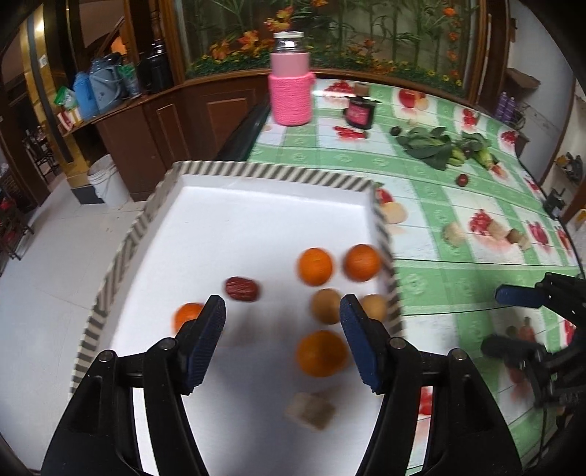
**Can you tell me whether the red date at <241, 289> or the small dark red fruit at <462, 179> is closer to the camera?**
The red date.

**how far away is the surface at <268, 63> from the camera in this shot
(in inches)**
About 36.3 in.

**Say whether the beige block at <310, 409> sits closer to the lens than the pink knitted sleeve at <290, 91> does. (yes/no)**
Yes.

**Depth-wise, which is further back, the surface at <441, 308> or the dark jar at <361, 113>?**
The dark jar at <361, 113>.

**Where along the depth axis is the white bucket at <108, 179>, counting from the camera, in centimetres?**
About 123.5 cm.

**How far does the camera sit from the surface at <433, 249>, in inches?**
About 8.2 in.

